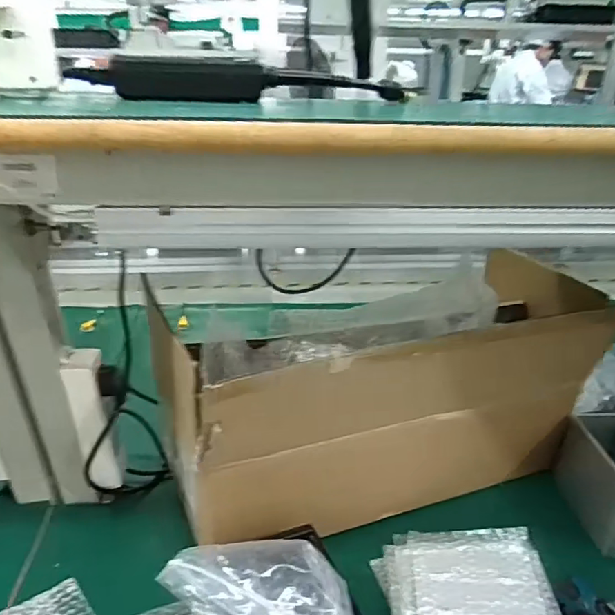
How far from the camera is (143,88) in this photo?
0.557 meters

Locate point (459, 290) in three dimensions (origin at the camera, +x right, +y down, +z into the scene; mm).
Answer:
(173, -10, 621)

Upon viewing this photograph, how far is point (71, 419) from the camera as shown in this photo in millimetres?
587

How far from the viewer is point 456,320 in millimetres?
653

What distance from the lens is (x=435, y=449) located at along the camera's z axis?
604mm

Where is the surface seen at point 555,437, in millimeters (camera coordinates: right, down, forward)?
(330, 180, 690)

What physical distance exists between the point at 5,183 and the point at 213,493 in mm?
309

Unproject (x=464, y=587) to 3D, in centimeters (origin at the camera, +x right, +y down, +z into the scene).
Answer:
(16.3, 29.4, 51.2)

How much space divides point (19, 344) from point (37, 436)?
0.120 metres

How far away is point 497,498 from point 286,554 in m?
0.434

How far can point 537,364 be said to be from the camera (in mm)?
633

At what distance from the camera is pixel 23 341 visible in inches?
21.88

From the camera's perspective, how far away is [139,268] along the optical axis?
981 millimetres

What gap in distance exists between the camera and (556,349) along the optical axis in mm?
618

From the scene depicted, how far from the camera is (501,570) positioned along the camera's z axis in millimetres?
532

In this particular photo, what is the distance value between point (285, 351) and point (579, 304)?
14.19 inches
